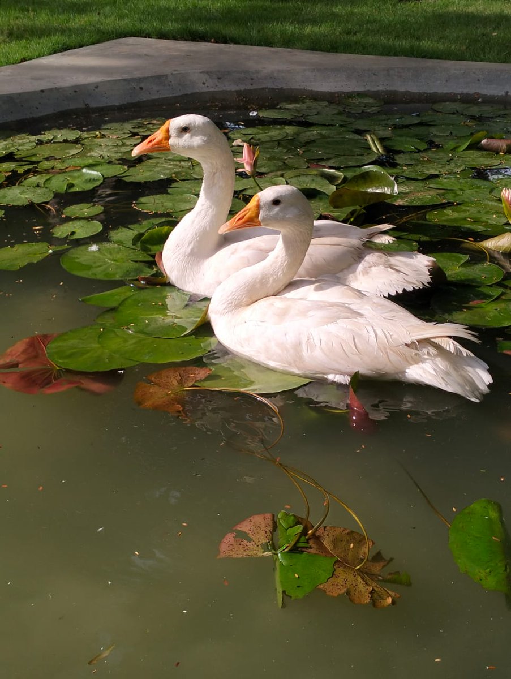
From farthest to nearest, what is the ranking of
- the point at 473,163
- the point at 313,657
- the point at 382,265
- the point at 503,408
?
the point at 473,163 → the point at 382,265 → the point at 503,408 → the point at 313,657

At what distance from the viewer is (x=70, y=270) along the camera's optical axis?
2805 millimetres

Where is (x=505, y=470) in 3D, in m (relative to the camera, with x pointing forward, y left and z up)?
(1.87, -0.62, -0.33)

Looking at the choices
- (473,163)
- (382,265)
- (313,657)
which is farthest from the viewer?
(473,163)

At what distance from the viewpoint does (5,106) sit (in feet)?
14.8

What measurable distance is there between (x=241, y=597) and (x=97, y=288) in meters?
1.51

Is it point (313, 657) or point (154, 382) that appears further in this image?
point (154, 382)

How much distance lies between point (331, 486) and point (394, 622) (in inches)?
16.0

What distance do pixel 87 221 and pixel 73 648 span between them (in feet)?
6.92

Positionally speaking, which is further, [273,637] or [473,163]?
[473,163]

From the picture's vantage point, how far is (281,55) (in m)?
5.64

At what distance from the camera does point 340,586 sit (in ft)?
5.08

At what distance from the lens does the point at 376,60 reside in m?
5.50

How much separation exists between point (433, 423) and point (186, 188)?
6.41ft

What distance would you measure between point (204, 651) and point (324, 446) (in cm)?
67

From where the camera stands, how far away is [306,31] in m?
6.34

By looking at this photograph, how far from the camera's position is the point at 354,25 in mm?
6602

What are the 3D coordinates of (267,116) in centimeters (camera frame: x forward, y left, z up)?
(468, -7, 139)

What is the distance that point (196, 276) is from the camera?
2699 millimetres

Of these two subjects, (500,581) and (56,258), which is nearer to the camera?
(500,581)

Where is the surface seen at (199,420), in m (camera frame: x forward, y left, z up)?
(2.05, 0.15, -0.22)

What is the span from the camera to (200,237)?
2.70 meters

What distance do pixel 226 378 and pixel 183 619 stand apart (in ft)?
2.79
